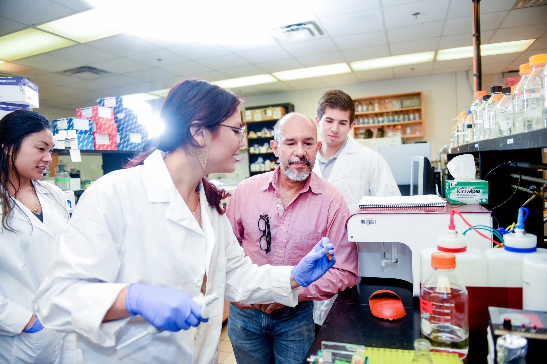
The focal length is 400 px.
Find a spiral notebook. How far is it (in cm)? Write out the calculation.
Location: (401, 201)
Edge pixels: (359, 202), (445, 201)
Size in pixels = √((445 - 359)² + (202 - 201)²) = 86 px
True size ≈ 24.6 cm
Depth = focal length · true size / size in pixels = 400 · 24.6 / 86 = 114.4 cm
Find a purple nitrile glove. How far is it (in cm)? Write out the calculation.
Location: (163, 307)
Edge pixels: (126, 295), (207, 320)
Size in pixels = √((207 - 126)² + (320 - 295)²) = 85 px
True size ≈ 16.7 cm
Depth = focal length · true size / size in pixels = 400 · 16.7 / 85 = 78.6 cm
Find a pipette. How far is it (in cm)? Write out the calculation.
Location: (155, 330)
Edge pixels: (116, 348), (218, 296)
Size in pixels = √((218 - 116)² + (348 - 296)²) = 114 px
True size ≈ 22.5 cm
Depth = focal length · true size / size in pixels = 400 · 22.5 / 114 = 78.9 cm
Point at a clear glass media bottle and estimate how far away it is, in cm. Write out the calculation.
Location: (445, 307)
Edge pixels: (439, 252), (449, 352)
Size in pixels = √((449 - 439)² + (352 - 252)²) = 100 px
True size ≈ 20.6 cm
Depth = focal length · true size / size in pixels = 400 · 20.6 / 100 = 82.4 cm
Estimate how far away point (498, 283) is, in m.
0.822
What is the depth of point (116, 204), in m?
0.854
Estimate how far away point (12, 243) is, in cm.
135.5
